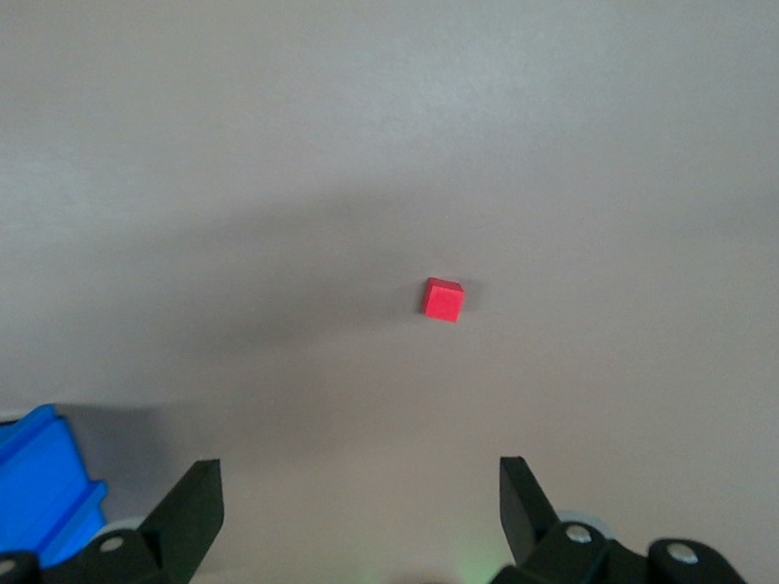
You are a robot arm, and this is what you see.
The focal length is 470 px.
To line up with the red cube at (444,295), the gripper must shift right.
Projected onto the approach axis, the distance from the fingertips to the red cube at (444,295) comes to 13.5 in.
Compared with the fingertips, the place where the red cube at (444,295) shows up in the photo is higher.
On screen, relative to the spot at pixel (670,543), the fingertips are higher.
